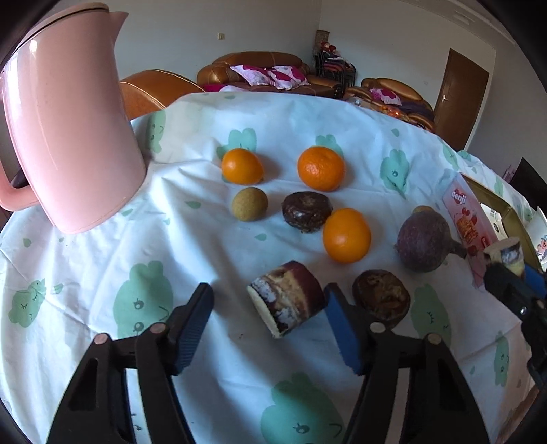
> Give me the depth of point (294,225). No need to be exact. Use a full sentence.
Measured from the camera, point (294,225) is 154 mm away.
> Say which is more distant from the camera: point (336,225) or point (147,331). Use a full sentence.
As for point (336,225) and point (147,331), the farther away is point (336,225).
> What's the distance from my viewpoint to point (236,125)? No need to be exact. Use a full sentence.
From where the picture was taken, point (236,125) is about 203 mm away.
